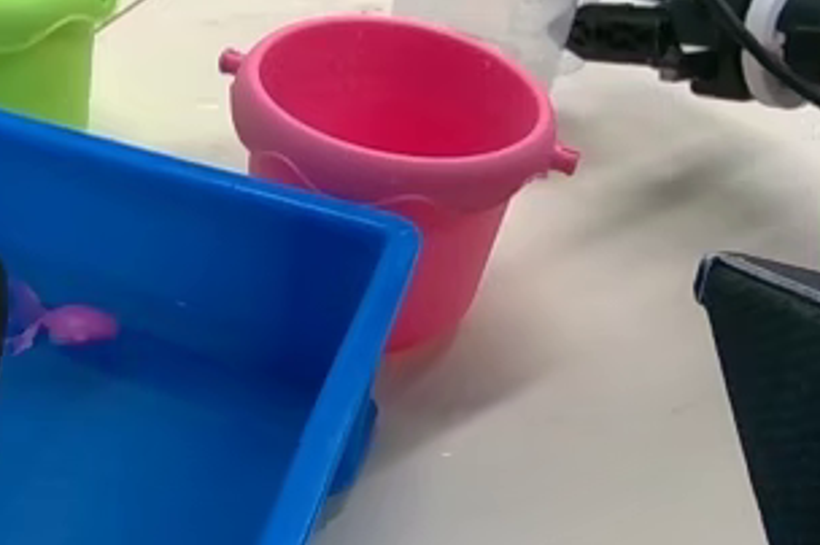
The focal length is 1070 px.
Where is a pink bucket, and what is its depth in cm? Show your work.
Location: (400, 117)
Endpoints: (312, 19), (490, 250)
Span in the image = √((490 − 312)² + (250 − 19)²) = 292 px
Real span ≈ 11.4 cm
Depth = focal length × real span ÷ span in the image = 1070 × 11.4 ÷ 292 = 41.8 cm
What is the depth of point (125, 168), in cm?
33.5
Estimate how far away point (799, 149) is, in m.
0.580
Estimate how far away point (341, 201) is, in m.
0.332
